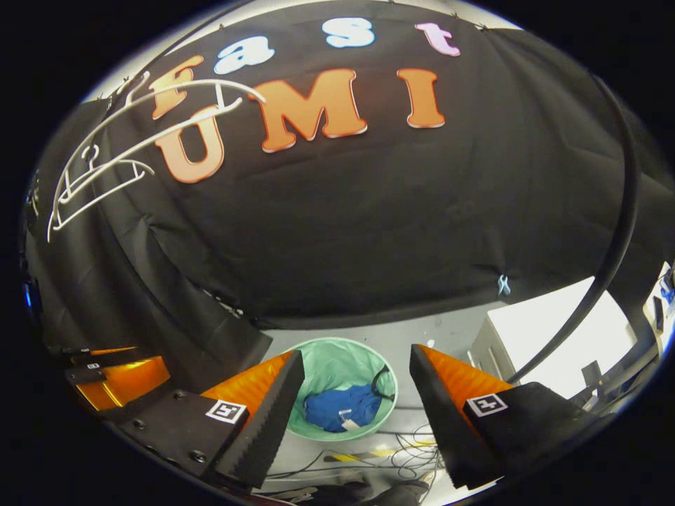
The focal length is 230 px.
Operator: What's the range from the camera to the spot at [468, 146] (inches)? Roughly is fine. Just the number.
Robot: 28
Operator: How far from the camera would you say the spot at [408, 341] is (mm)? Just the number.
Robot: 1097
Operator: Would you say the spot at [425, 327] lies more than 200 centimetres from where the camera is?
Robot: no
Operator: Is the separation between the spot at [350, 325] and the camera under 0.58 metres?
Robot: no
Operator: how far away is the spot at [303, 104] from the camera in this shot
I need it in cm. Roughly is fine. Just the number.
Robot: 61
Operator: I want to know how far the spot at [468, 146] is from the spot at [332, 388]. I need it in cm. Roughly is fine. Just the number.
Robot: 127
